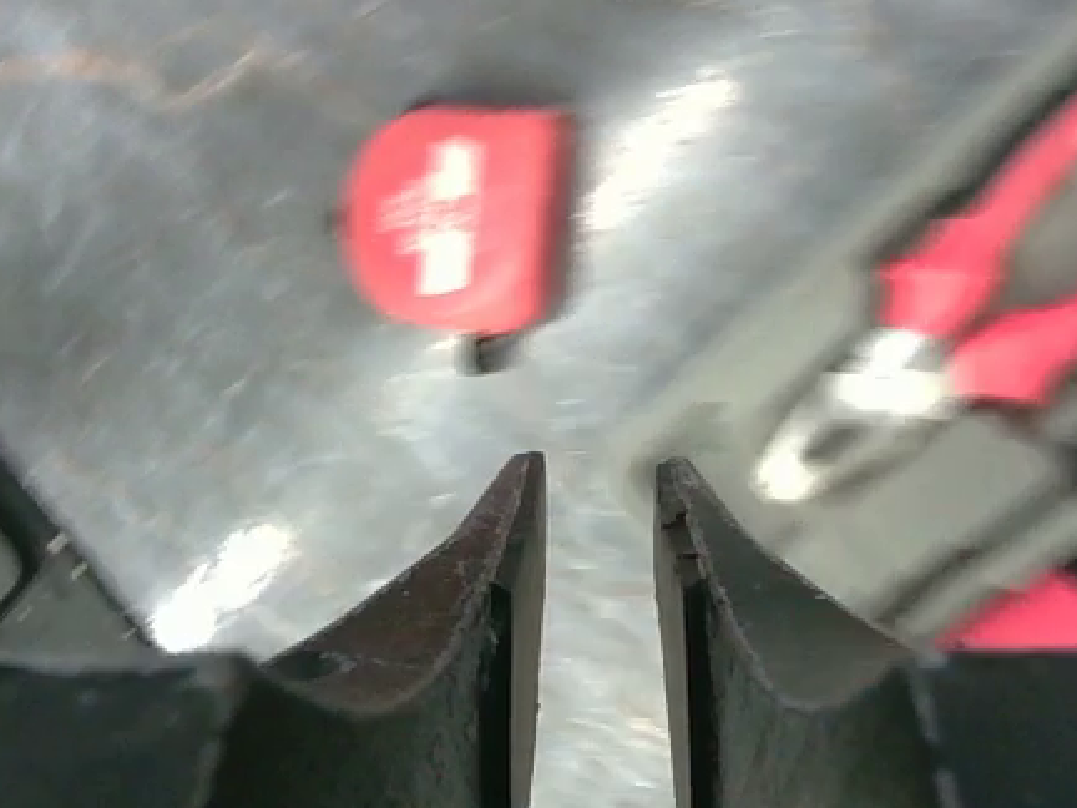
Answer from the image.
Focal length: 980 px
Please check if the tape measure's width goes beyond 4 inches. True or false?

False

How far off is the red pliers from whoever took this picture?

9 inches

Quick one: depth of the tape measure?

10 inches

